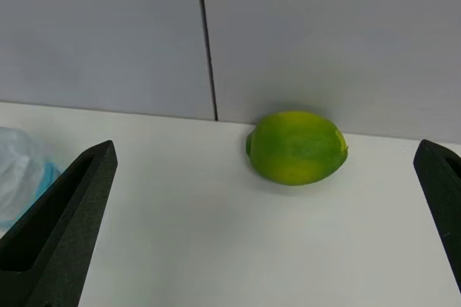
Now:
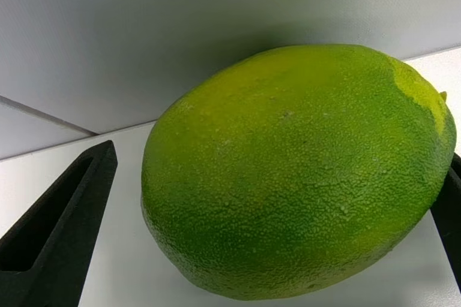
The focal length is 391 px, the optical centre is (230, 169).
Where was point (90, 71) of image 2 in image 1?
[245, 96]
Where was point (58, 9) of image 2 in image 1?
[258, 78]
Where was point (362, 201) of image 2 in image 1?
[319, 145]
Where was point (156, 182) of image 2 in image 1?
[267, 128]
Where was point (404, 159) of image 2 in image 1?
[330, 141]
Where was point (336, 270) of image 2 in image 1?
[307, 164]
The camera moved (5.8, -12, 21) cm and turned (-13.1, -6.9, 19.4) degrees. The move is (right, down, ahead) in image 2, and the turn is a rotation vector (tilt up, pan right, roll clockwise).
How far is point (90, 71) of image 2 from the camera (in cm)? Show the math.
Match in image 1: (245, 96)
Lens distortion: small
Without the rotation = (245, 96) rotated by (13.1, 6.9, -19.4) degrees = (251, -11)
Disparity in x = 251 - 90 = 161 px
Pixels from centre = 251 - 230 = 21 px
Depth = (focal length * move right - pixels from centre * move ahead) / disparity = (391 * 5.8 - 21 * 21) / 161 = (2267.8 - 441) / 161 = 1826.8 / 161 = 11.3 cm
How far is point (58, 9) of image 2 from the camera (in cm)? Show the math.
Match in image 1: (258, 78)
Lens distortion: small
Without the rotation = (258, 78) rotated by (13.1, 6.9, -19.4) degrees = (258, -37)
Disparity in x = 258 - 58 = 200 px
Pixels from centre = 258 - 230 = 28 px
Depth = (focal length * move right - pixels from centre * move ahead) / disparity = (391 * 5.8 - 28 * 21) / 200 = (2267.8 - 588) / 200 = 1679.8 / 200 = 8.4 cm
